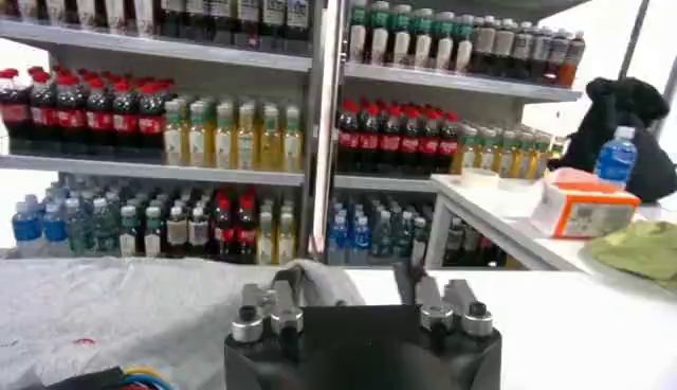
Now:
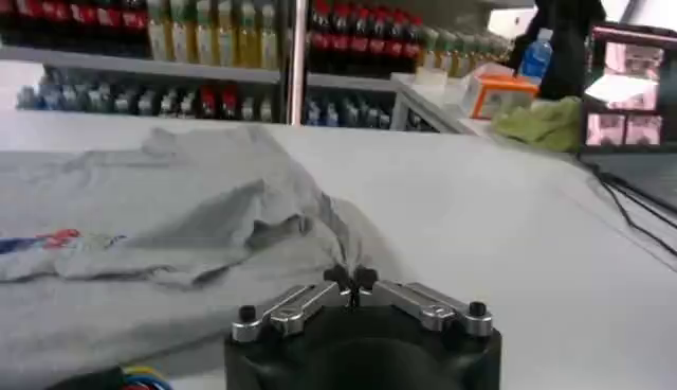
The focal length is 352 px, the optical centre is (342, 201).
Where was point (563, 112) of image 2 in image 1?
out of view
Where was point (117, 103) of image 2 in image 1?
[124, 210]
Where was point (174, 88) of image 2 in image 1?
[187, 191]
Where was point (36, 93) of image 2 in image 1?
[40, 200]
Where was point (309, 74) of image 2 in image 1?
[335, 176]
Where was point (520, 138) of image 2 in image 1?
[643, 273]
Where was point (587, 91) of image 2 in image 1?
out of view
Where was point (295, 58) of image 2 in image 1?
[321, 162]
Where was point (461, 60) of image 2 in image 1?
[503, 157]
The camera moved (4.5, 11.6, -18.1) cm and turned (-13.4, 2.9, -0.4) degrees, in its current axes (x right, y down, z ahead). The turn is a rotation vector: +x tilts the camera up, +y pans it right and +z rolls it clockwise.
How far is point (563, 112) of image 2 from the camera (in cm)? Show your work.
Match in image 1: out of view, so can't triangulate
Estimated depth: about 70.5 cm
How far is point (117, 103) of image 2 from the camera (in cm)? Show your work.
Match in image 1: (124, 210)
Lens distortion: small
Without the rotation = (124, 210) rotated by (13.4, -2.9, 0.4) degrees = (93, 124)
Parallax in x = 93 - 117 = -24 px
Pixels from centre = 93 - 342 = -249 px
Depth = (focal length * move right - pixels from centre * move ahead) / parallax = (352 * 4.5 - (-249) * (-18.1)) / (-24) = (1584 - 4506.9) / (-24) = -2922.9 / (-24) = 121.8 cm
